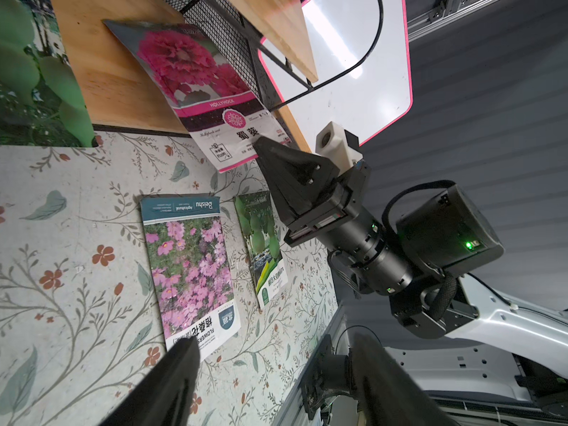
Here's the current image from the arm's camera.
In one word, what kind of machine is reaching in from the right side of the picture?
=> Robot
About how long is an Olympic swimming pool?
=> 50 metres
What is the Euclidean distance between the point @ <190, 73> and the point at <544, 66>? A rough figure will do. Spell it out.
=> thirty-three inches
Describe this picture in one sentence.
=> A robot arm reaches in from the right beside a packet with a pink flower on it, while more picture packets lie on a surface with a leafy floral pattern.
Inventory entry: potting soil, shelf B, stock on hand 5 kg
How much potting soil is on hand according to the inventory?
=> There are 5 kg of potting soil on hand.
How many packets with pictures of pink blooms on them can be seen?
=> There are two of them.
